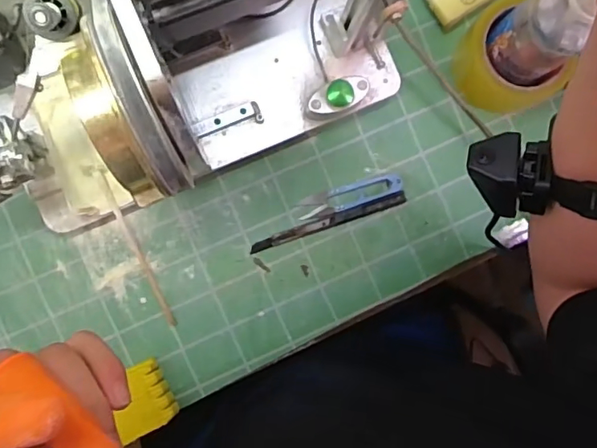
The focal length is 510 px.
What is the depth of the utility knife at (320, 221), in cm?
48.8
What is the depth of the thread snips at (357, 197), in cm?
48.7
